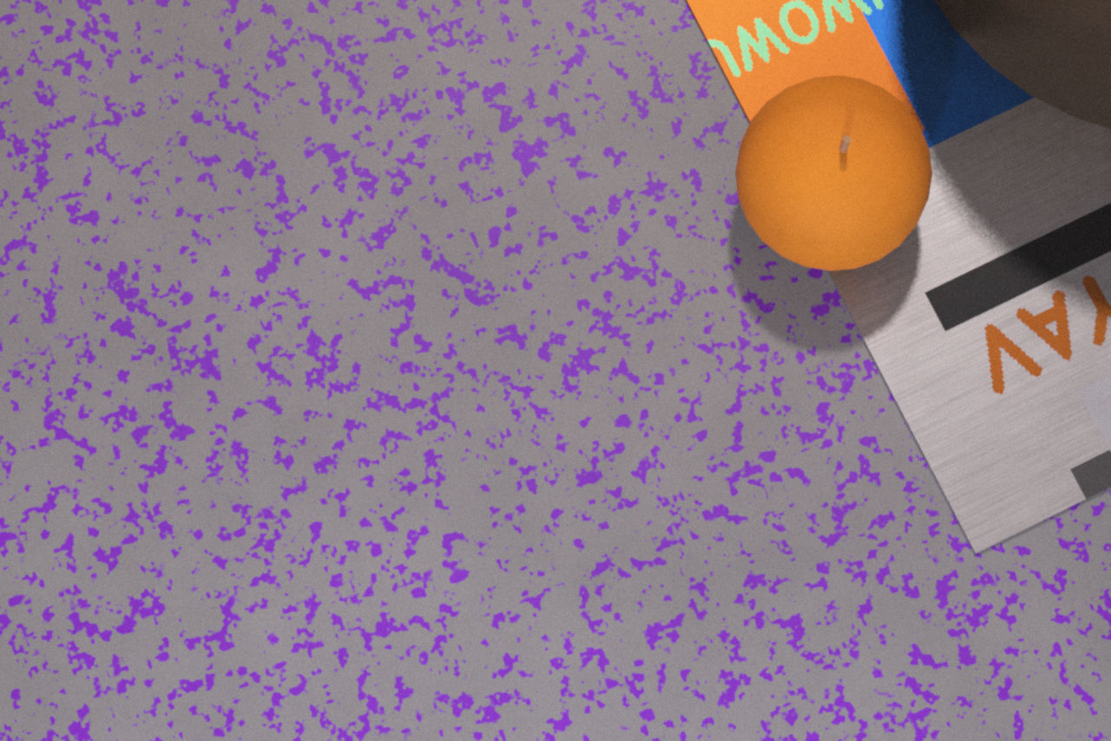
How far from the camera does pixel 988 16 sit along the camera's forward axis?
808mm

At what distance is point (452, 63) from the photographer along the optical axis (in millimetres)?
844

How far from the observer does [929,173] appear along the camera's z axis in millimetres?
794

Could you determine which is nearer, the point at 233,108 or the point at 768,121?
the point at 768,121

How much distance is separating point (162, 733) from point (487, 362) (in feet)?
0.521

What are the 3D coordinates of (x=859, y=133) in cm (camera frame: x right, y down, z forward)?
(9.4, -7.4, 77.8)

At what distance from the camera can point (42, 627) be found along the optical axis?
2.653ft

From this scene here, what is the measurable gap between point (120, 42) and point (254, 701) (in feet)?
0.742

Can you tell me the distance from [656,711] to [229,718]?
0.137 metres

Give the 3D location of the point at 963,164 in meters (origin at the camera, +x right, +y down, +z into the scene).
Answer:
(0.135, -0.069, 0.835)

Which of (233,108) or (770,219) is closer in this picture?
(770,219)

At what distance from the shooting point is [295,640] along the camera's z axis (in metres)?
0.808

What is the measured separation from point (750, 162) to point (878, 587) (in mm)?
144

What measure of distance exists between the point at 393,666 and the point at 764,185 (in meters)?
0.194

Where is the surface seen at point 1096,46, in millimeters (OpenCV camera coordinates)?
(166, -99, 769)

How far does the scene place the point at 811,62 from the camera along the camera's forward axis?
84.2 cm

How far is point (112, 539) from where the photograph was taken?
2.671 feet

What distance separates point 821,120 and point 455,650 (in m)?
0.205

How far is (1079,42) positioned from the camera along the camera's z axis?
0.773m

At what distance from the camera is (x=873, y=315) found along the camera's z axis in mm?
825
